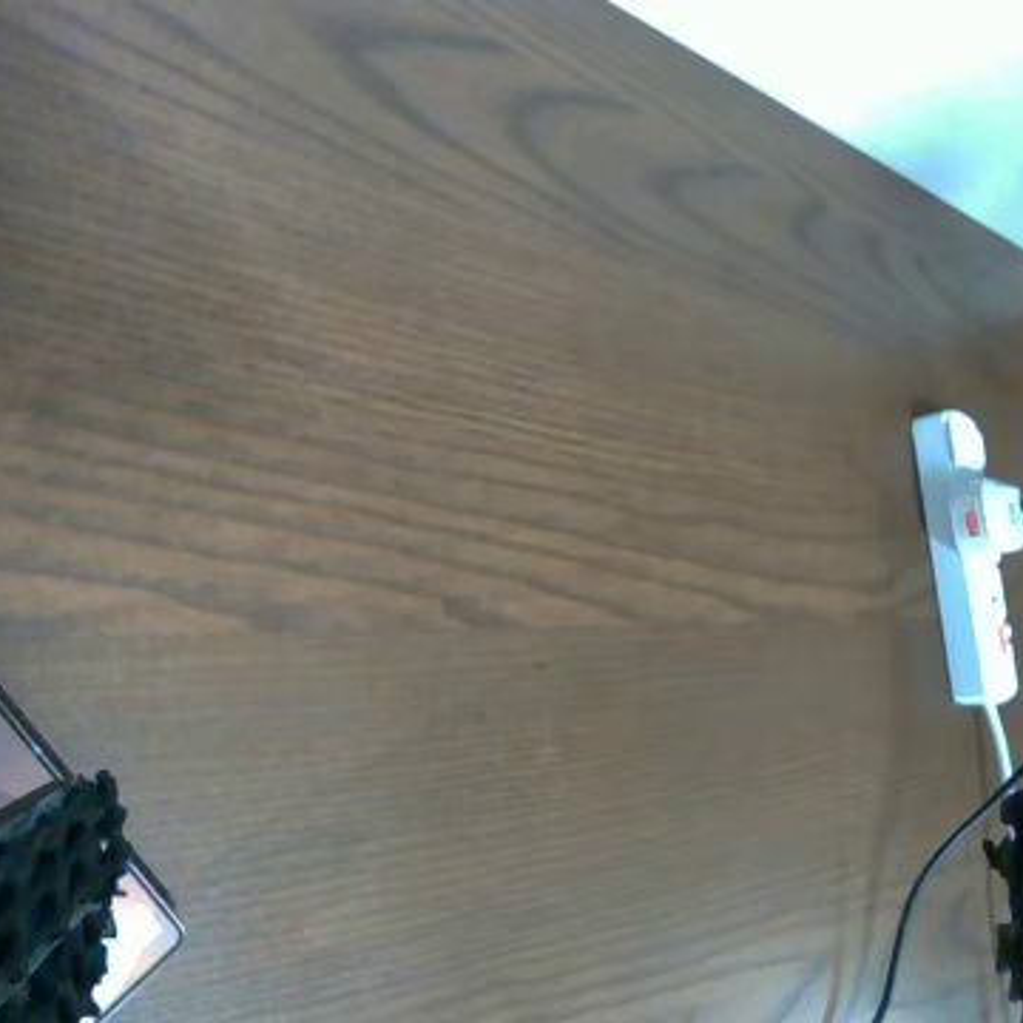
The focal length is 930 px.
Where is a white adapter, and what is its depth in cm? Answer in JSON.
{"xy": [978, 521], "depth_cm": 62.6}
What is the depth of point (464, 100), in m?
0.434
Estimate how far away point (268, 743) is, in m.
0.316
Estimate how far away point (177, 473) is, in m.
0.311
